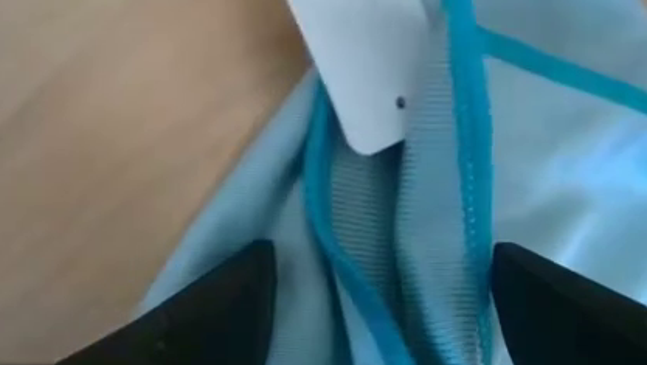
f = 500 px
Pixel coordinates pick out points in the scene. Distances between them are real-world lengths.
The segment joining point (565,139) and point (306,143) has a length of 7.5 cm.
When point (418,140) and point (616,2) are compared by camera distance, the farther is point (616,2).
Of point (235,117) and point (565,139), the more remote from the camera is point (565,139).
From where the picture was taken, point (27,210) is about 8.8 cm away.
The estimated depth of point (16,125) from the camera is 8.8 cm.
